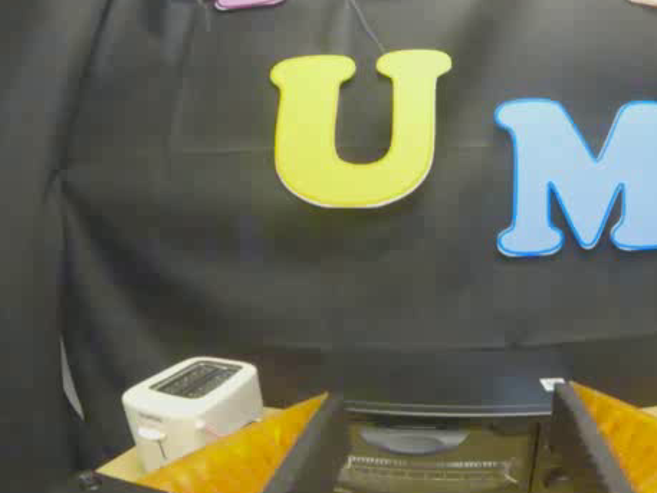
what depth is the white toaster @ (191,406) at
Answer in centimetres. 57.5 centimetres.
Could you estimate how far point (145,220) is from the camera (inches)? 36.6 inches.
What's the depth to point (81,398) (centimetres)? 97.0 centimetres.
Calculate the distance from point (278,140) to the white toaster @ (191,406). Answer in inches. 22.4 inches.
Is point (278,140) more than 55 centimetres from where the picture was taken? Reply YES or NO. YES.
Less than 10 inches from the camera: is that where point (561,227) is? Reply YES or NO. NO.
